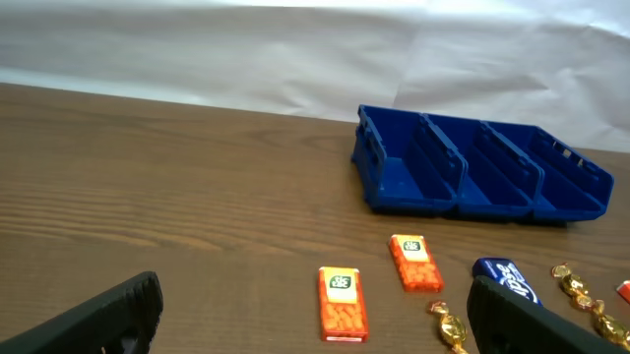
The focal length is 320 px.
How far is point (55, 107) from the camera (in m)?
0.508
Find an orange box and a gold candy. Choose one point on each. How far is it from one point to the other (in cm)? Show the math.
Orange box: at (342, 305), depth ≈ 26.5 cm
Gold candy: at (451, 324), depth ≈ 26.4 cm
Offset across the image ≈ 9.3 cm
Depth offset = 26.5 - 26.4 = 0.1 cm
Straight-line distance = √(offset across the image² + depth offset²) = √(9.3² + 0.1²) = 9.3 cm
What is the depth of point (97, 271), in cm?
27.3
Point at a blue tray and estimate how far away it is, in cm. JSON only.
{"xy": [445, 165], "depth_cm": 39.2}
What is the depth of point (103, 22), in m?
0.510
